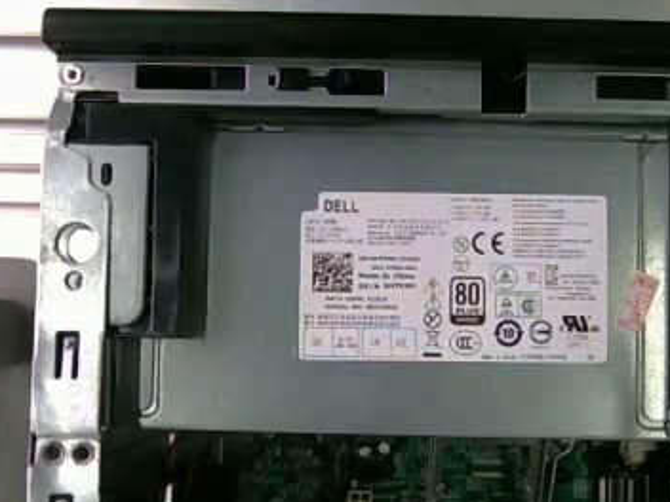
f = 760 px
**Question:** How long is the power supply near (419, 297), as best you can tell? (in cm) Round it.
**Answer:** about 12 cm

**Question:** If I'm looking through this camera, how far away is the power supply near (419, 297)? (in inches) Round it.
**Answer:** about 7 in

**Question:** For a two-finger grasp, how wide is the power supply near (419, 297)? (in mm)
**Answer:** about 78 mm

